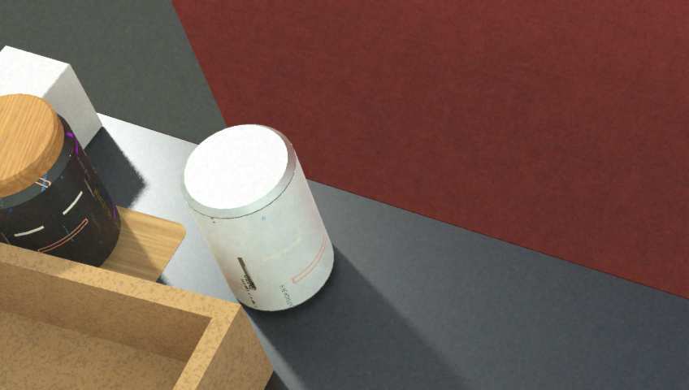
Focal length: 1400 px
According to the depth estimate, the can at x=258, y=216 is 0.840m from the camera.
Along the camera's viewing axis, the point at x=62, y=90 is 1.013m out.
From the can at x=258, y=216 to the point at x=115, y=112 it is 1.467m.
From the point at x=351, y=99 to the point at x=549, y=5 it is 0.338m.
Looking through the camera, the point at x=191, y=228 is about 0.981m away.
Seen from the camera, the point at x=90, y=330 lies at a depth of 0.931m.
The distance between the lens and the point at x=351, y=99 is 1.500m.
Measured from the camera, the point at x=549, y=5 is 1.216m away.
